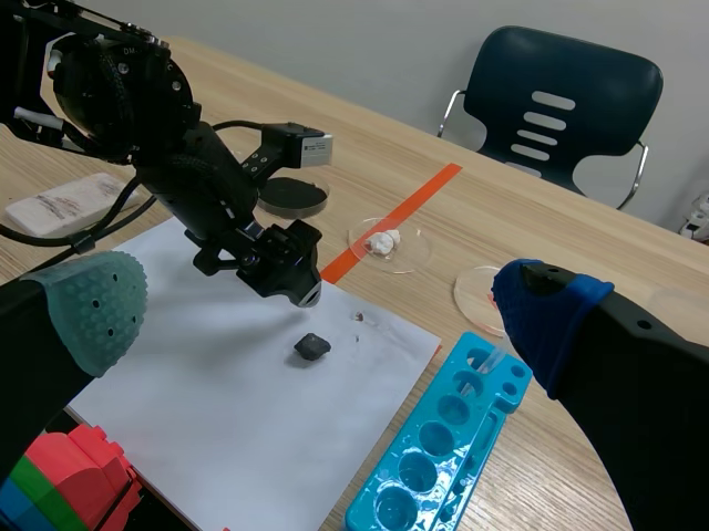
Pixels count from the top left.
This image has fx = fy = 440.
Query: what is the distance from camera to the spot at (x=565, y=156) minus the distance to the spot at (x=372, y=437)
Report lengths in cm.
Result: It's 95.9 cm deeper.
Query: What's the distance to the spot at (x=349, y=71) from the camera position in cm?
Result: 134.3 cm, roughly.
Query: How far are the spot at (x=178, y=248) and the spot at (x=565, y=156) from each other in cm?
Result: My estimate is 118.5 cm.
